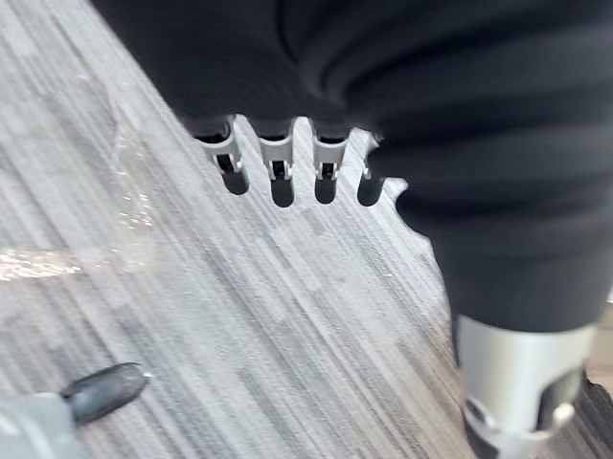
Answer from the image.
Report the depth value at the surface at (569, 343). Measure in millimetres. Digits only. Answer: 153
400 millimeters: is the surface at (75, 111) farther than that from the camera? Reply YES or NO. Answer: YES
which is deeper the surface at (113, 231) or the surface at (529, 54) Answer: surface at (113, 231)
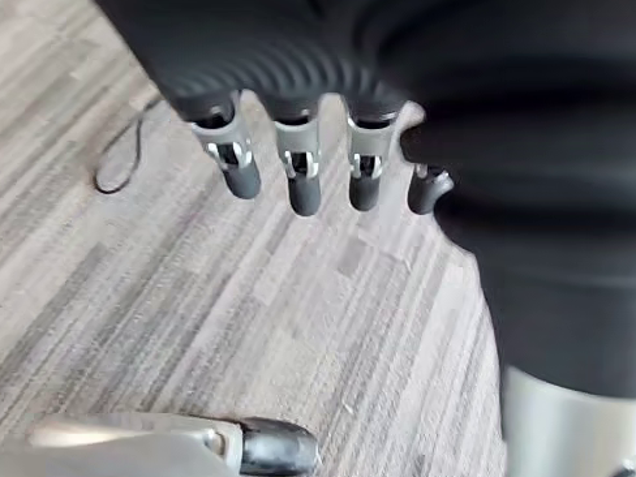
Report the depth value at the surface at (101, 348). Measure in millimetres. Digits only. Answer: 536
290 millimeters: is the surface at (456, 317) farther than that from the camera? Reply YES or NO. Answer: YES
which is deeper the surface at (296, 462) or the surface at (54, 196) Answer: surface at (54, 196)
